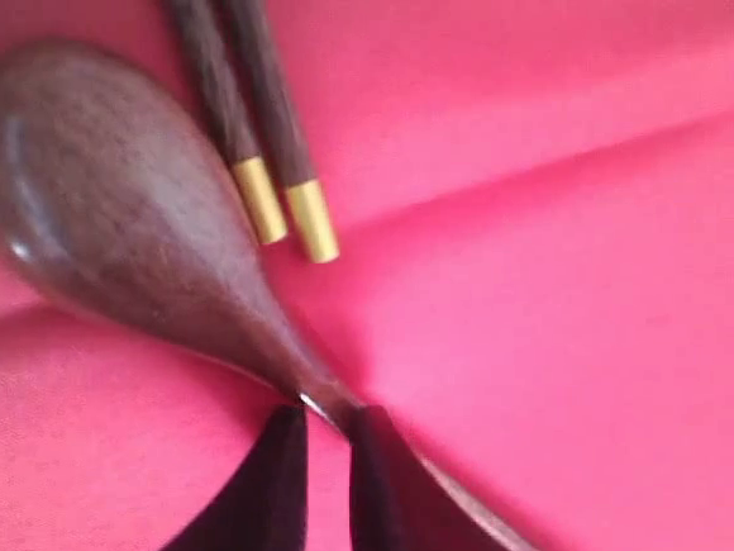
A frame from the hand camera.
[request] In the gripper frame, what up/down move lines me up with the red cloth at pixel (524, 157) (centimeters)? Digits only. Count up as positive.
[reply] 5.2
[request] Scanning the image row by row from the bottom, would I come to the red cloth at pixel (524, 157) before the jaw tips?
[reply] no
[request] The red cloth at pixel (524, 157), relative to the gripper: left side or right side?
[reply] right
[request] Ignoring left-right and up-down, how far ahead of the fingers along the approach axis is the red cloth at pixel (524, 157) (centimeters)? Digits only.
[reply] 2.9
